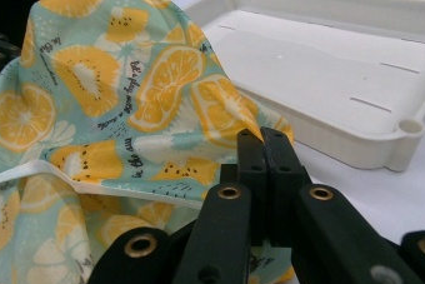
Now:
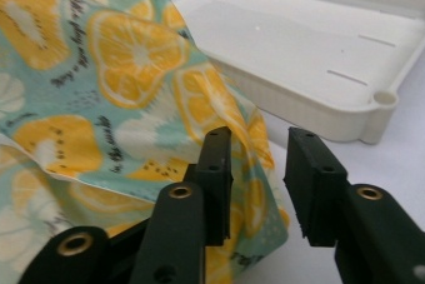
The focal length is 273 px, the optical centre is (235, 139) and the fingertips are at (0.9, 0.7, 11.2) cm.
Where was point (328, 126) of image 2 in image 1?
[352, 154]
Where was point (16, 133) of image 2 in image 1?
[53, 154]
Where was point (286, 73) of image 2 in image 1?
[309, 100]
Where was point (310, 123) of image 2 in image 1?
[335, 150]
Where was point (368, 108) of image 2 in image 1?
[393, 136]
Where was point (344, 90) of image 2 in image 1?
[368, 117]
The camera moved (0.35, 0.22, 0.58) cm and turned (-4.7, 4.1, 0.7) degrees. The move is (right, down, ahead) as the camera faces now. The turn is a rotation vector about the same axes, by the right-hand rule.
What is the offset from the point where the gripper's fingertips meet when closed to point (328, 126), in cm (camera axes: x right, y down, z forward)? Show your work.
In image 1: (352, 154)
Lens distortion: small
With the camera's turn undone = (352, 154) rotated by (4.7, -4.1, -0.7) degrees = (329, 130)
Disparity in y = 130 - 126 = 4 px, too small to triangulate
Depth ≈ 18.2 cm
Right of the camera = (x - centre x) × depth / focal length = (328 - 235) × 18.2 / 273 = 6.2 cm
Down from the camera = (y - centre y) × depth / focal length = (126 - 139) × 18.2 / 273 = -0.9 cm
From the fingertips = (right, down, depth) - fingertips = (6.2, -0.9, 18.2) - (0.9, 0.7, 11.2) = (5.3, -1.6, 7.0) cm
Between the fingers? no
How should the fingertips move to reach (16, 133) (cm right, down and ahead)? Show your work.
In image 1: (53, 154)
Lens distortion: small
With the camera's turn undone = (53, 154) rotated by (4.7, -4.1, -0.7) degrees = (24, 134)
Disparity in x = 24 - 16 = 8 px, too small to triangulate
Depth ≈ 12.5 cm
Right of the camera ≈ -10.2 cm
Down from the camera ≈ -0.3 cm
From the fingertips = (right, down, depth) - fingertips = (-10.2, -0.3, 12.5) - (0.9, 0.7, 11.2) = (-11.1, -1.0, 1.3) cm
Between the fingers? no
